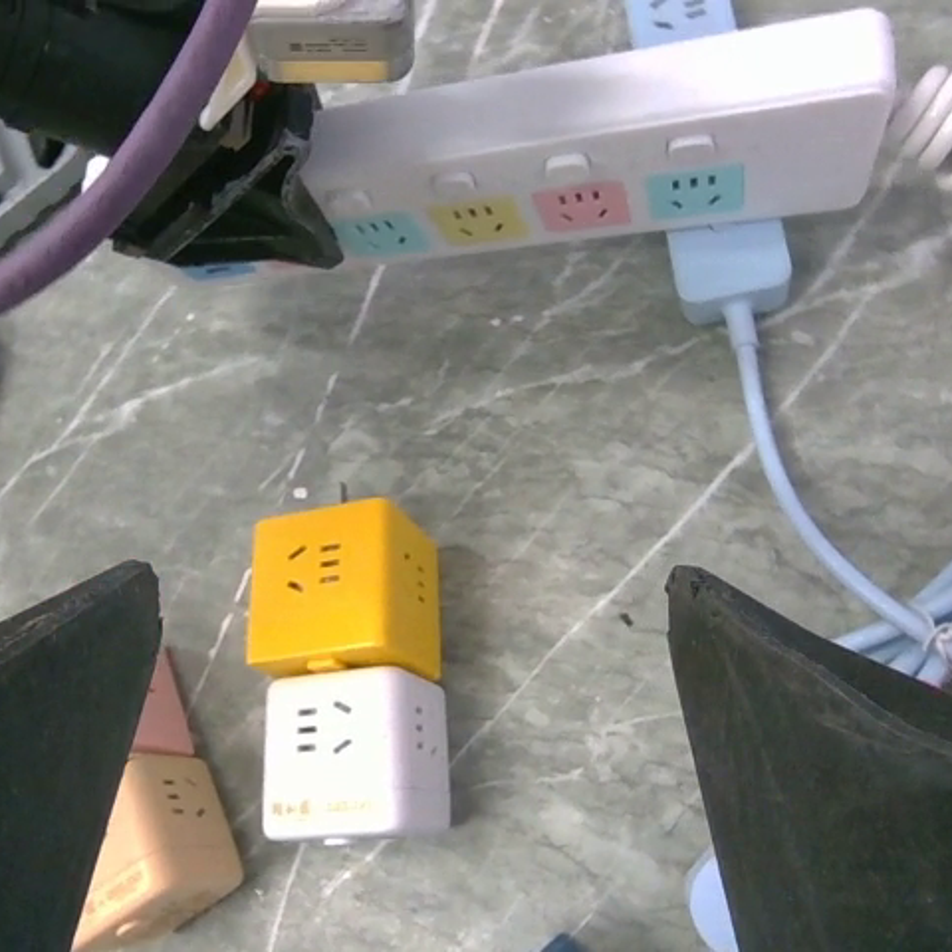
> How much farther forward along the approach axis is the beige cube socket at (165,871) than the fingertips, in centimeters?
1.0
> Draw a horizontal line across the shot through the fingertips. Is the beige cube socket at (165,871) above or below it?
below
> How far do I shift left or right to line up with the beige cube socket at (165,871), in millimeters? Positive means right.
-98
